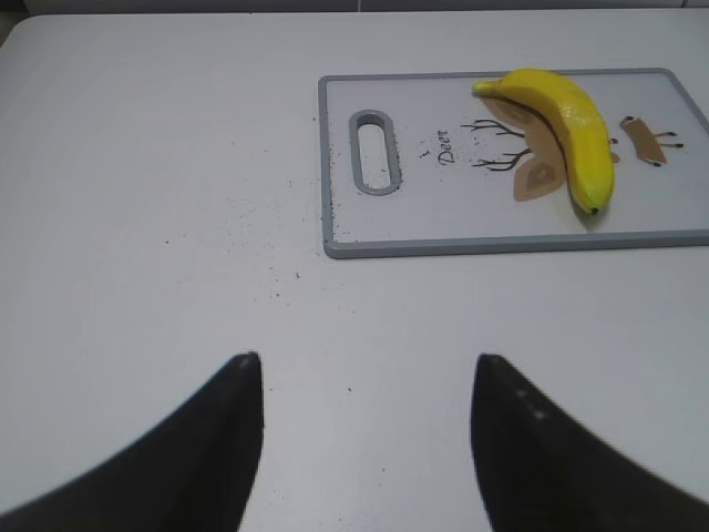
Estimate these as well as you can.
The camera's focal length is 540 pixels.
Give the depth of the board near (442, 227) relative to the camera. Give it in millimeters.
436 mm
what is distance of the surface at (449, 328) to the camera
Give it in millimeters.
383 mm
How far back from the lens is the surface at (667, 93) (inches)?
21.1 in
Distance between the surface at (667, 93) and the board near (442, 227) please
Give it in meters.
0.288 m
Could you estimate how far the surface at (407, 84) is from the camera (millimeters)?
554 mm
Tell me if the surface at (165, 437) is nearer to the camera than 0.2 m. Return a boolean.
True
